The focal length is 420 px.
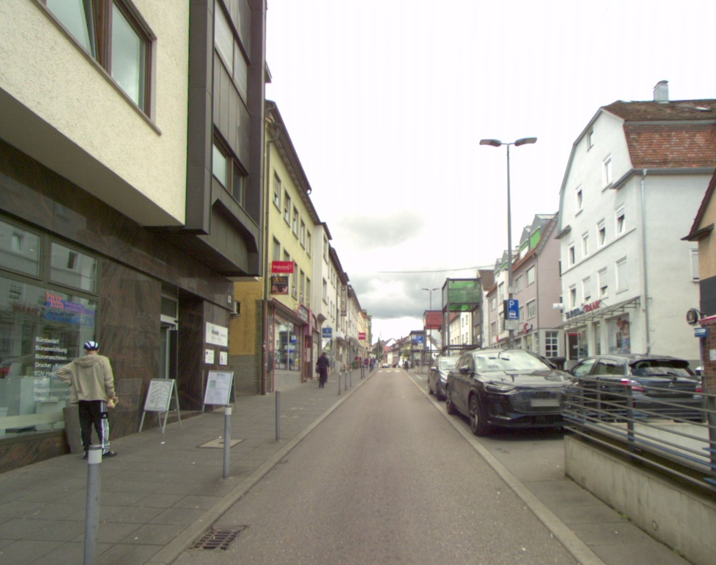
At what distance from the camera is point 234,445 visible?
7.57 meters

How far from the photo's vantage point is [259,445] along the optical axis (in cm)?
763

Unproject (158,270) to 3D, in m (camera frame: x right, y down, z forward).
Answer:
(-4.00, -0.18, 8.91)

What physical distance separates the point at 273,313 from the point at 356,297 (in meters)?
39.0

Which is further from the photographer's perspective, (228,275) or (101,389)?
(228,275)

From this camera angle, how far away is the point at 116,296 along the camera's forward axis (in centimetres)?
757

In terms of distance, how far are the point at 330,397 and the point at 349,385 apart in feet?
20.5

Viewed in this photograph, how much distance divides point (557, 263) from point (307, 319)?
904 inches

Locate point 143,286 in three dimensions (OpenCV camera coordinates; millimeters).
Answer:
(-4061, 141, 8349)

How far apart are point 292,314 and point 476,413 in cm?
1281

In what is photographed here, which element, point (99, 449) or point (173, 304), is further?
point (173, 304)

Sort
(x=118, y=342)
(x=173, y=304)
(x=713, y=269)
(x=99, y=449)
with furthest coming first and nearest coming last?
(x=713, y=269) → (x=173, y=304) → (x=118, y=342) → (x=99, y=449)

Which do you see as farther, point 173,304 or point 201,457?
point 173,304

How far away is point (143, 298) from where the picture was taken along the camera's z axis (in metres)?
8.39

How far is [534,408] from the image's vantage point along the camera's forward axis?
21.2 ft

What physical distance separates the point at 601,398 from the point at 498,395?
241 centimetres

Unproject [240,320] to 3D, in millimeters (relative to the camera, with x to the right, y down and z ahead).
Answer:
(-4298, 1483, 15684)

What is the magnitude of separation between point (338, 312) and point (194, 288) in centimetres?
2742

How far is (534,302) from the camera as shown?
36.0 metres

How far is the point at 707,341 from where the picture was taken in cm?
1519

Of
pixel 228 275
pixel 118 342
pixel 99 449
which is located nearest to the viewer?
pixel 99 449

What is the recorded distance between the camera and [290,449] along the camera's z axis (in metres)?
7.24

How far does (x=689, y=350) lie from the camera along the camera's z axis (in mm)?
18841
